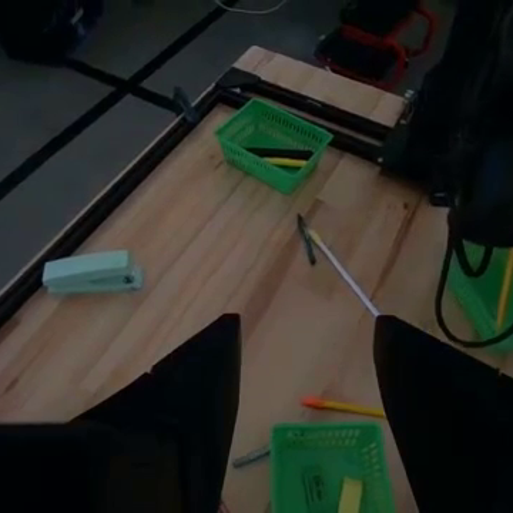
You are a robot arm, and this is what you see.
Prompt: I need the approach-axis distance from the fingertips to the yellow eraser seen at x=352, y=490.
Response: 10.8 inches

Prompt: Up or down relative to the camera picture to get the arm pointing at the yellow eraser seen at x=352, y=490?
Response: Down

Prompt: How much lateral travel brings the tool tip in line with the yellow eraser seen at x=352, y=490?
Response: 2.9 inches to the right

